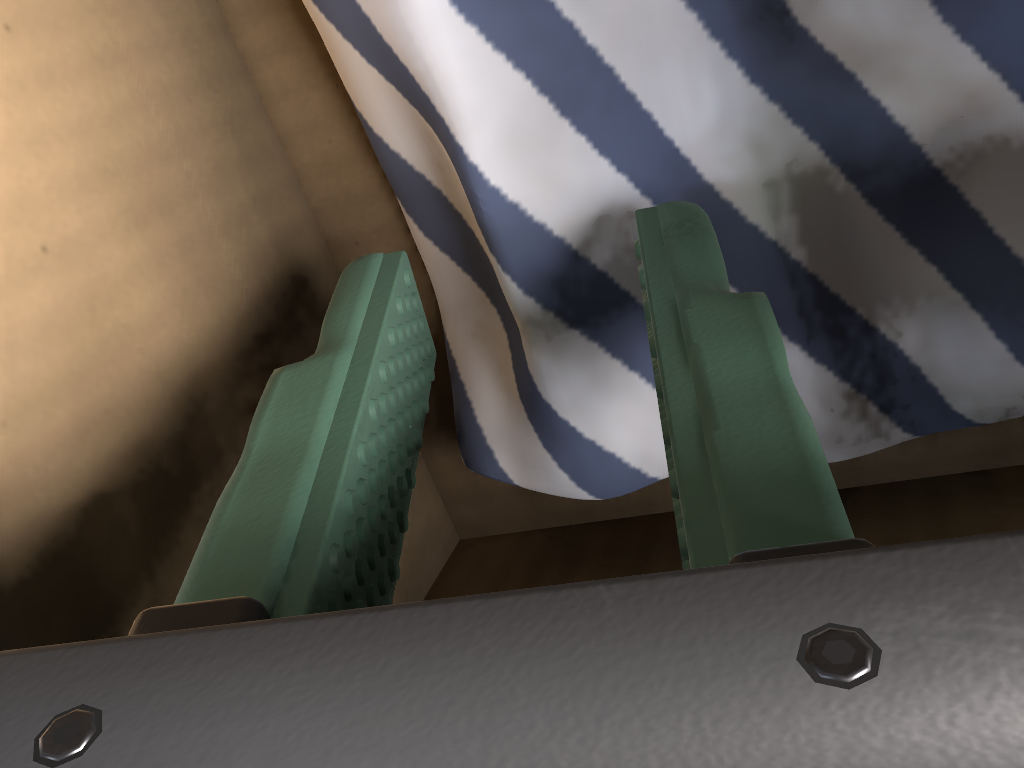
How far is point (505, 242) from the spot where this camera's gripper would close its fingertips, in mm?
8

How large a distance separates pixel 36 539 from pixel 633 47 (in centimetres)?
10.6

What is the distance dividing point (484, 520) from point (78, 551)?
0.330 ft

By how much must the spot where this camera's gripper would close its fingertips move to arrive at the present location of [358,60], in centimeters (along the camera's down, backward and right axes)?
(-3.7, -0.6, -2.8)

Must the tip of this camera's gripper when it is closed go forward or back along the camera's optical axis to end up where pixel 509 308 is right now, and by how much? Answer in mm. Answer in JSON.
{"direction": "forward", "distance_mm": 23}

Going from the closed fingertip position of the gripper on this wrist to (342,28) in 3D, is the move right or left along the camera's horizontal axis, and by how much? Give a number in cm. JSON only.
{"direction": "left", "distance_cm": 3.0}

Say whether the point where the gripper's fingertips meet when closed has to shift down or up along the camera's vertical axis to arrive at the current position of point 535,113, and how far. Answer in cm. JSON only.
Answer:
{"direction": "up", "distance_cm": 2.5}

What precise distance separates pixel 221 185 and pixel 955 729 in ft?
0.49

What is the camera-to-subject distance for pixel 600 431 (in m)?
0.17

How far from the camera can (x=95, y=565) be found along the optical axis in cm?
13.4

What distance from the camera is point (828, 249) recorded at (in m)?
0.15

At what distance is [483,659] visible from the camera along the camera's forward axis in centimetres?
6.3

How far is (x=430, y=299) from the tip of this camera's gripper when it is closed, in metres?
0.05

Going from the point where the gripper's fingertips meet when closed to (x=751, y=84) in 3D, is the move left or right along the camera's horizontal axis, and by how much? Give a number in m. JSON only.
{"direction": "right", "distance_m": 0.031}

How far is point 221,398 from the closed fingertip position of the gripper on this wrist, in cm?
5.5

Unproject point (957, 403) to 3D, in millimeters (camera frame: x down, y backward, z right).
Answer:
(3, -154, 71)

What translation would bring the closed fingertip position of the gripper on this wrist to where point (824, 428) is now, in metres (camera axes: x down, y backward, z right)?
(0.023, -0.008, 0.049)

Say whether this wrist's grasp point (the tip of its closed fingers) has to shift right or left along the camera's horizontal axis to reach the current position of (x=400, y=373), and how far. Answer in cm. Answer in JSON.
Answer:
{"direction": "left", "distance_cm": 1.8}

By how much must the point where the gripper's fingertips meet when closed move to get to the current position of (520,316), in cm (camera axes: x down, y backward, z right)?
(0.4, -0.9, -0.1)

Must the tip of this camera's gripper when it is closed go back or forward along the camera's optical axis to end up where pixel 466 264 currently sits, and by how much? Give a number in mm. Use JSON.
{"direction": "forward", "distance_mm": 26}
